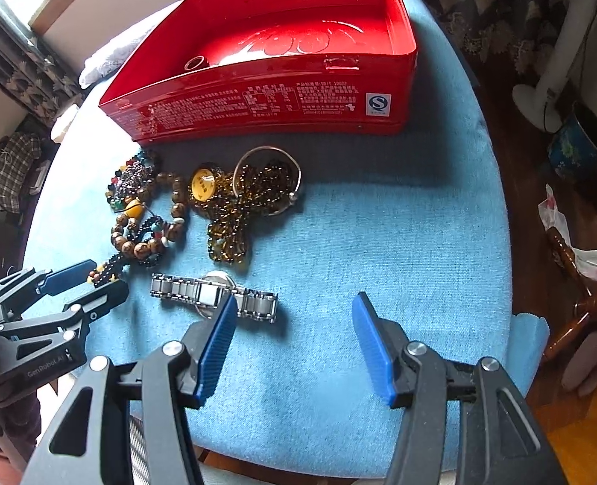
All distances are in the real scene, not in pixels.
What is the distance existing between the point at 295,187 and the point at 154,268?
116 millimetres

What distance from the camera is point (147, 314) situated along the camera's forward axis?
0.527 feet

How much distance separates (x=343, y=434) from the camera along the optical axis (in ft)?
0.377

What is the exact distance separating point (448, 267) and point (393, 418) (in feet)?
0.294

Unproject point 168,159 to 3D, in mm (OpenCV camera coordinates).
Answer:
(-111, -71, 197)

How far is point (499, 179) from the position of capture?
137 mm

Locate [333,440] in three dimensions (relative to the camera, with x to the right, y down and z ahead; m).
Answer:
(0.020, 0.111, 0.115)

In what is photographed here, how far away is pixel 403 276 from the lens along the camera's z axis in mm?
135

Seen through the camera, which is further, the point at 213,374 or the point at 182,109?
the point at 182,109

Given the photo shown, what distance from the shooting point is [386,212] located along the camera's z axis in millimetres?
147

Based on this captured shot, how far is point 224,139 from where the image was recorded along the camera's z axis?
0.619ft

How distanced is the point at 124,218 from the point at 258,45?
0.223 meters

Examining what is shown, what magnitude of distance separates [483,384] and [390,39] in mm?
280

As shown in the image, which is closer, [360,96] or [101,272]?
[360,96]

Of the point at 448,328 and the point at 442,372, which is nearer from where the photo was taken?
the point at 442,372

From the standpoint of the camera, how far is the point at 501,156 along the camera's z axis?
64.3cm

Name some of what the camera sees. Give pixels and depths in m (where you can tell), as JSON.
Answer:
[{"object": "silver watch", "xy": [213, 294], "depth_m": 0.144}, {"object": "small dark ring", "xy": [196, 64]}, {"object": "blue cloth", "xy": [380, 232], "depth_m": 0.145}, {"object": "blue pot", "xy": [580, 147]}]

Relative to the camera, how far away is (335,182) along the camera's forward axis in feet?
0.523
